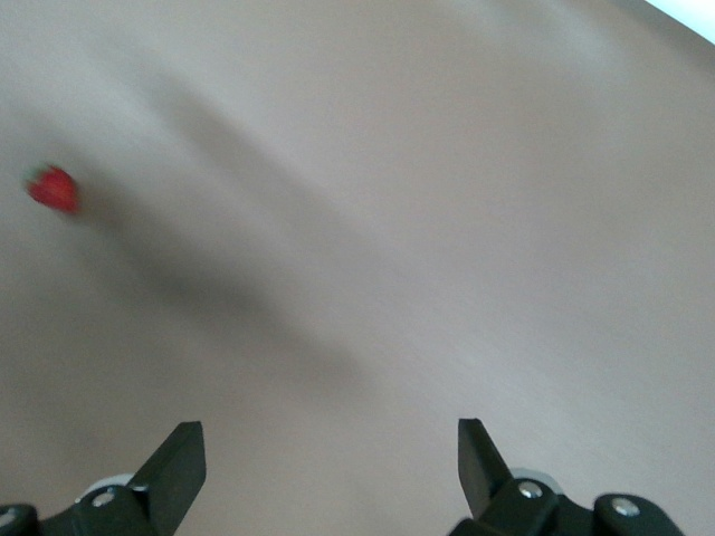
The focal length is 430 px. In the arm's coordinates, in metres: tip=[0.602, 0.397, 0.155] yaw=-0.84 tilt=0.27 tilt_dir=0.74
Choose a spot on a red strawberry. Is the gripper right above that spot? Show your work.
Red strawberry: pixel (53, 189)
Going straight down, the gripper lands at: (345, 384)
Gap right in the picture ≈ -0.212 m
Gap up in the picture ≈ 0.144 m
Picture right, in the arm's axes = (cos(yaw), sin(yaw)) = (cos(-0.84), sin(-0.84)) = (0.667, -0.745)
Picture up, in the arm's axes = (-sin(yaw), cos(yaw)) = (0.745, 0.667)
Move = gap right × picture right + gap up × picture up = -0.212 × (0.667, -0.745) + 0.144 × (0.745, 0.667) = (-0.034, 0.254) m
Goal = tip + move = (0.602, 0.397) + (-0.034, 0.254) = (0.568, 0.651) m
Distance to move = √((-0.034)² + 0.254²) = 0.256 m
Lined up (within 0.02 m)? 0.256 ≥ 0.02, so no
